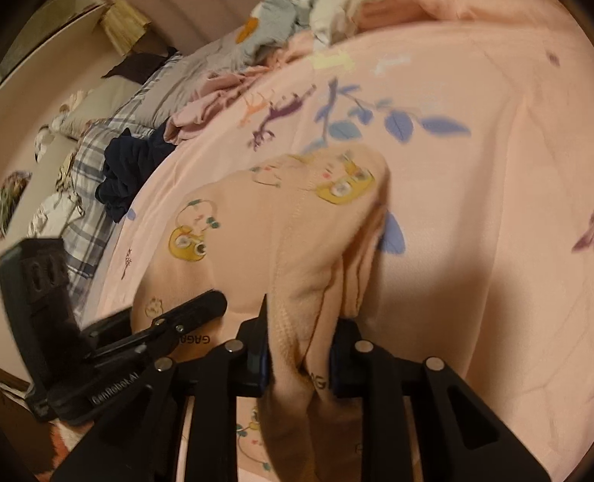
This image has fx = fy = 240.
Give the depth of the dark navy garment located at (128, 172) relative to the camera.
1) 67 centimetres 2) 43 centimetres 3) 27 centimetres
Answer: 2
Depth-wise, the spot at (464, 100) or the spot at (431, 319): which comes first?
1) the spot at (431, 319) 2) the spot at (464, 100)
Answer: 1
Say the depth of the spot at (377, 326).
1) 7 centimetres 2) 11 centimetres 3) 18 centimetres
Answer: 2
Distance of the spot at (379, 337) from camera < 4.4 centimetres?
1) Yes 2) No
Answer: 2
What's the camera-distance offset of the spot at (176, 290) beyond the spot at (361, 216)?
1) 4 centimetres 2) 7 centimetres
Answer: 1
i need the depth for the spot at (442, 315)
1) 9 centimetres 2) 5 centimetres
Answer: 1
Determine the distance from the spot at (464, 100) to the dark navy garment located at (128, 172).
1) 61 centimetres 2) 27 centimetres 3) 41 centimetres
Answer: 1
